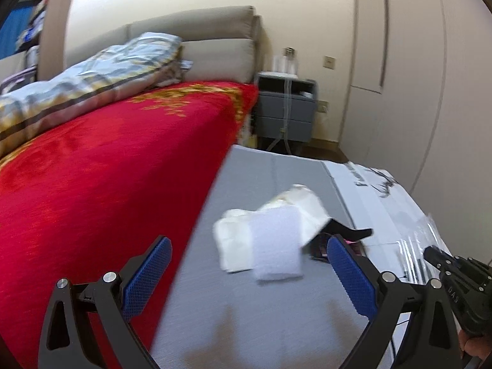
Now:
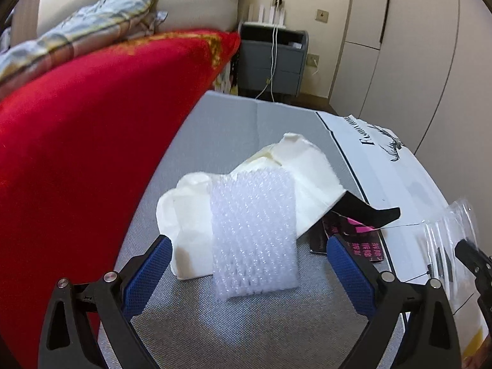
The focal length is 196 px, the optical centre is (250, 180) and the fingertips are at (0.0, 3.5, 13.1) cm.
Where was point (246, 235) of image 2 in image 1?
[271, 245]
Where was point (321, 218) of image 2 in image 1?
[317, 235]
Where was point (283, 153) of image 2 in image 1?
[293, 196]
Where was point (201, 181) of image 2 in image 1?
[240, 214]
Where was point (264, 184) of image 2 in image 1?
[281, 215]
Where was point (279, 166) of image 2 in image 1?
[291, 204]
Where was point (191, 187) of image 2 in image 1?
[235, 217]
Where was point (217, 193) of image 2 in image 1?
[253, 220]
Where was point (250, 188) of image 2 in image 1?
[273, 218]
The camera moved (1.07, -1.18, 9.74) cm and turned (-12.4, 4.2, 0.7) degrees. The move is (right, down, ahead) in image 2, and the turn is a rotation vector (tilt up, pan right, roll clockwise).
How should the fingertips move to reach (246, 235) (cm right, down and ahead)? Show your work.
Same point in image 1: (271, 245)
Lens distortion: small
With the camera's turn undone = (271, 245) rotated by (12.4, -4.2, -0.7) degrees = (256, 200)
Disparity in y = 200 - 235 = -35 px
Pixels from centre = 200 - 180 = 20 px
Depth = (focal length * move down - pixels from centre * move ahead) / disparity = (196 * (-1.18) - 20 * 9.74) / (-35) = (-231.28 - 194.8) / (-35) = -426.08 / (-35) = 12.2 cm
Right of the camera = (x - centre x) * depth / focal length = (246 - 250) * 12.2 / 196 = -0.2 cm
Down from the camera = (y - centre y) * depth / focal length = (235 - 180) * 12.2 / 196 = 3.4 cm
Offset = (right, down, depth) - fingertips = (-0.2, 3.4, 12.2) - (0.0, 3.5, 13.1) = (-0.2, -0.1, -0.9) cm
Would the fingertips close on that exact spot? yes
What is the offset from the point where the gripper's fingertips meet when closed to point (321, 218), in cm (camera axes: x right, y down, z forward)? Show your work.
Same point in image 1: (317, 235)
Lens distortion: too large to triangulate
Depth by eye ~ 16.3 cm
Right of the camera ~ 6.3 cm
Down from the camera ~ 3.3 cm
Offset = (right, down, depth) - fingertips = (6.3, 3.3, 16.3) - (0.0, 3.5, 13.1) = (6.3, -0.2, 3.2) cm
Would the fingertips close on that exact spot? no
